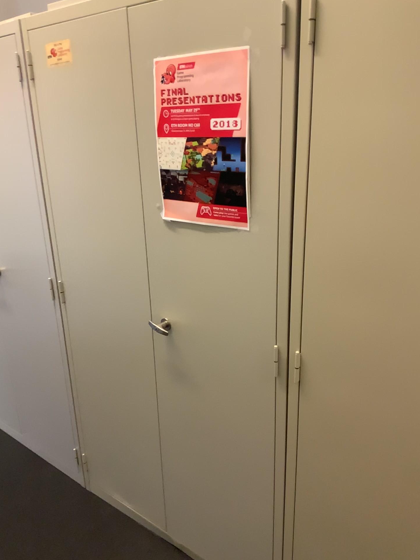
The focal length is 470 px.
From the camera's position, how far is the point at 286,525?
1402mm

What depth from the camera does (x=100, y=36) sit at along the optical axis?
1.32m

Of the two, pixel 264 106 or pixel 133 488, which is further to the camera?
pixel 133 488

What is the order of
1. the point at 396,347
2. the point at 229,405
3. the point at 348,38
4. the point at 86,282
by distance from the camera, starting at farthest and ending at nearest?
the point at 86,282 > the point at 229,405 > the point at 396,347 > the point at 348,38

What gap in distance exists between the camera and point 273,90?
1036 millimetres

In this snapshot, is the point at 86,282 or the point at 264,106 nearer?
the point at 264,106

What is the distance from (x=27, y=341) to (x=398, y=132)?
5.88 ft

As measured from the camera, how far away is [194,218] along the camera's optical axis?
1.28m

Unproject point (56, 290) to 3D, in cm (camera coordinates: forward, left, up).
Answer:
(185, 61, -4)

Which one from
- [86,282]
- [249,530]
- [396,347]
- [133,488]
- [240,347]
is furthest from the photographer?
[133,488]

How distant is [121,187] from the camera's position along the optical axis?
4.74ft

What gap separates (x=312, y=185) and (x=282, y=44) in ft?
1.01

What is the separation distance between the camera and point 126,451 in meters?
1.85

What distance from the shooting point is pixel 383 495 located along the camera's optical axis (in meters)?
1.16

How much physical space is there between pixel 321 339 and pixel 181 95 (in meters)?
0.71

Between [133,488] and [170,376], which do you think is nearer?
[170,376]

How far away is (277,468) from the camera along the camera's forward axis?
1.35 meters

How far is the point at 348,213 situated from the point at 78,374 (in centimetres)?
135

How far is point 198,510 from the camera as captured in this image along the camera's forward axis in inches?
65.2

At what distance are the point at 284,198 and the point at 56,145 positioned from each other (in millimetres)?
906

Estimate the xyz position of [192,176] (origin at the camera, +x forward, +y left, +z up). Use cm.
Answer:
(123, 5, 27)

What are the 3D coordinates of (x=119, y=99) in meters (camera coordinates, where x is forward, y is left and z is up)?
(1.34, 0.26, 0.52)

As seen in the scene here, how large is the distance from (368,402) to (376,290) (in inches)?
11.2
